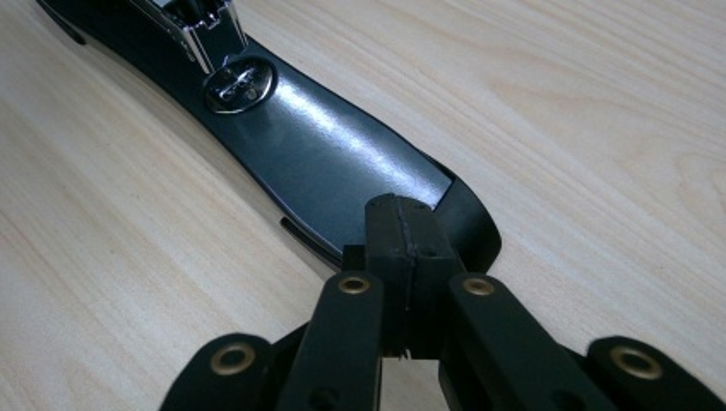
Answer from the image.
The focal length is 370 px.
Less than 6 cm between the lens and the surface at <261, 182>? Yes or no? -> no
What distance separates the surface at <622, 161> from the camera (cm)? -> 13.9 cm
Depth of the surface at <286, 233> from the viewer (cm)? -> 13.0 cm
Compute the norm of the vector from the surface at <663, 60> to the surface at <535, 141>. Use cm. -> 7.4 cm
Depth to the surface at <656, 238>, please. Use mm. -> 128 mm
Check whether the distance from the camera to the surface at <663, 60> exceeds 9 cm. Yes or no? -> yes
